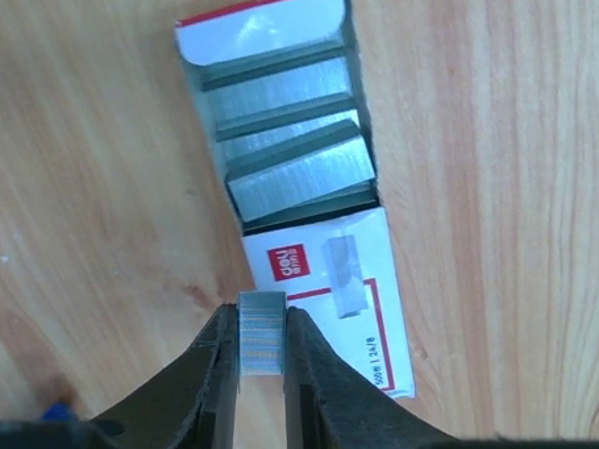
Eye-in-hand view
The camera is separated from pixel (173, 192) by fifteen centimetres.
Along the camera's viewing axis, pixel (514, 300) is eighteen centimetres out.
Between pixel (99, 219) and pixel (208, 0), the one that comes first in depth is pixel (208, 0).
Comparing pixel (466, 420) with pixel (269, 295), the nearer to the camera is pixel (269, 295).
